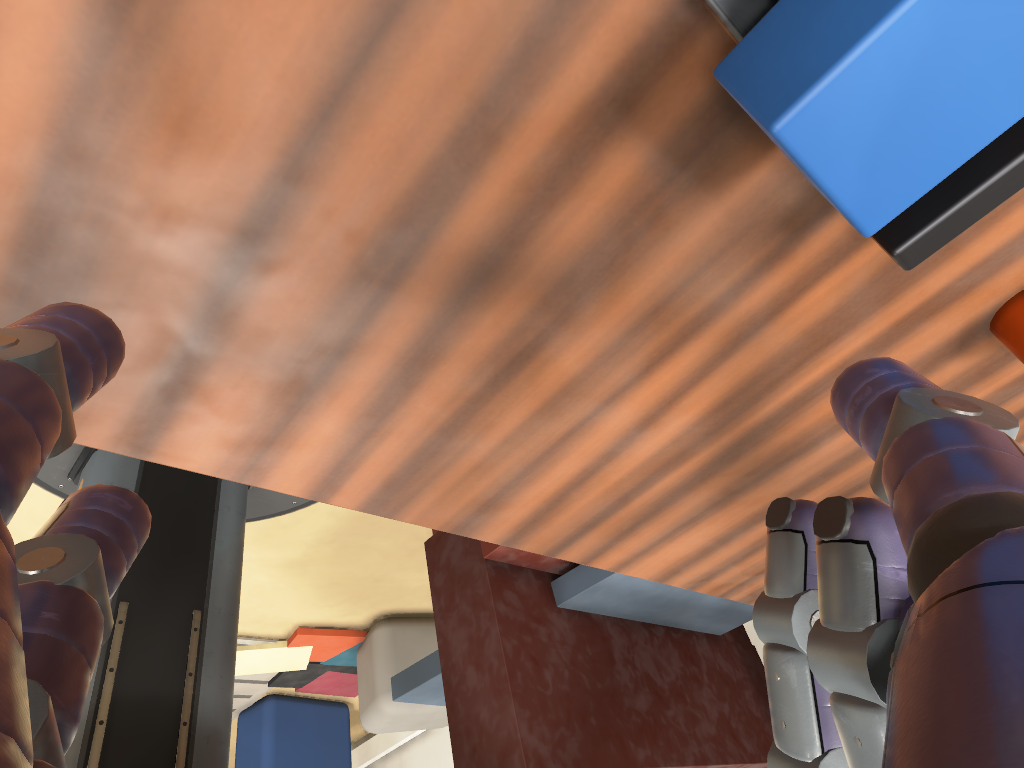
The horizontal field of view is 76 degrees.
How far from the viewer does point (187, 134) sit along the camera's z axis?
0.170 meters

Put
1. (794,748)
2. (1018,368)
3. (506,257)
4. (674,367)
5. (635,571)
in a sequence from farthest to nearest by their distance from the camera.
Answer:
(635,571) > (1018,368) > (674,367) > (506,257) > (794,748)

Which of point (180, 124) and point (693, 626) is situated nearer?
point (180, 124)

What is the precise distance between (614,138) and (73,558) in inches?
6.87

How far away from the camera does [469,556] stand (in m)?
1.180

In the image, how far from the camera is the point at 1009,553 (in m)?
0.072

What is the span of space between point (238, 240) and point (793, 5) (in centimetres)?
16.2

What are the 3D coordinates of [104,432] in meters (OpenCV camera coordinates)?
(-0.152, 0.018, 0.242)

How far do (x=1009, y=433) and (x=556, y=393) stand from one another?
0.600ft

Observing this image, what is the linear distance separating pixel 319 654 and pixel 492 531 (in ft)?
7.267

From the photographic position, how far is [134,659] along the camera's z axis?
32.13 inches

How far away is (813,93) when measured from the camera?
0.143 meters

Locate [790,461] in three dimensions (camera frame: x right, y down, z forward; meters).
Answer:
(0.158, 0.044, 0.370)

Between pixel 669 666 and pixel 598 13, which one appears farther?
pixel 669 666

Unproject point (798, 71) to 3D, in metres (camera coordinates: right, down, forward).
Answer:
(0.065, -0.071, 0.147)

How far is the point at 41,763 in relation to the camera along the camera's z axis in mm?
90

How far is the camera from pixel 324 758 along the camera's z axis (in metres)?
2.529

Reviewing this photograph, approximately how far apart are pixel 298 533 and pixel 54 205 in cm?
170.9

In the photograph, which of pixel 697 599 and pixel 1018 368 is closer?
pixel 1018 368

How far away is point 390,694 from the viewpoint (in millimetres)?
2046

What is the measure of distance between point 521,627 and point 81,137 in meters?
1.058

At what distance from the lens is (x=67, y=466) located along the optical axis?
1018 mm

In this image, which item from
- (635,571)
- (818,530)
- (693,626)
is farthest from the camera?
(693,626)
